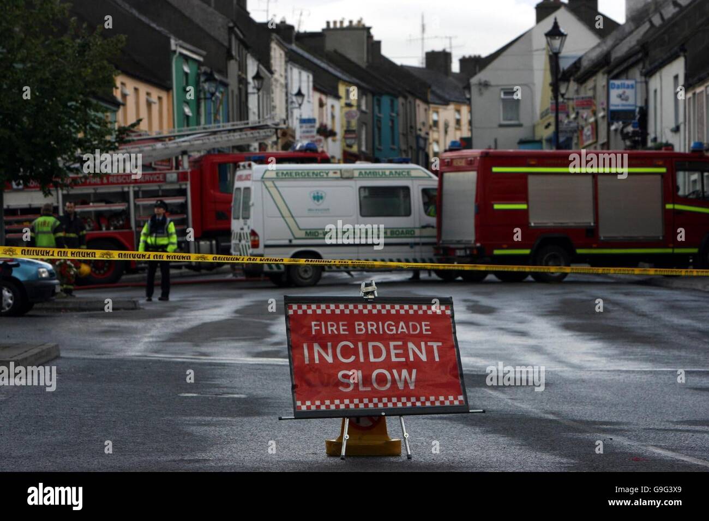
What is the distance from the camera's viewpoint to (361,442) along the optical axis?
7.83 metres

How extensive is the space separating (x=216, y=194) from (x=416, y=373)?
24.0m

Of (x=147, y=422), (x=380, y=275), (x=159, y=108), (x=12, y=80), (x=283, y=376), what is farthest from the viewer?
(x=159, y=108)

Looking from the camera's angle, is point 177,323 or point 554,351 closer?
point 554,351

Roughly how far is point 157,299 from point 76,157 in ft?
9.89

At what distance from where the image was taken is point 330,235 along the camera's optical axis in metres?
27.0

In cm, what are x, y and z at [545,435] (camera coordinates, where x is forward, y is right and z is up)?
(875, 133, -122)

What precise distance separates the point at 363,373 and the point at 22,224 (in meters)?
23.5

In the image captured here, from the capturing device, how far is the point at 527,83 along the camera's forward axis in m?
67.9

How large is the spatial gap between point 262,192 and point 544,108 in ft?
138

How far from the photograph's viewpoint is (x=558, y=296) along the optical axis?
22.4 metres

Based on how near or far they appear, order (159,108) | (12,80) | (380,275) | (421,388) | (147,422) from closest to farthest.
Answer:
(421,388), (147,422), (12,80), (380,275), (159,108)

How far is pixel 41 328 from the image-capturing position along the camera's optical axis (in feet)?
56.0

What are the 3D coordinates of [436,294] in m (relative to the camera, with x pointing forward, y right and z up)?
(22.69, 1.48, -0.62)

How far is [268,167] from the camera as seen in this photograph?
26.9 metres

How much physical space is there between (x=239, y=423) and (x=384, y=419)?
174cm

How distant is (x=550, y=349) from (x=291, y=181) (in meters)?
13.1

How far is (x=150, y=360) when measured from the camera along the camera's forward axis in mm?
13633

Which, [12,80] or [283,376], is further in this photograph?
[12,80]

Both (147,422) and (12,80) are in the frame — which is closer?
(147,422)

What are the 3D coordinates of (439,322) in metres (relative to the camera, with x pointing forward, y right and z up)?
(8.00, 0.55, -0.40)

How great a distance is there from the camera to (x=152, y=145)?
107 ft

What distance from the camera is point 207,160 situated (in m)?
31.6
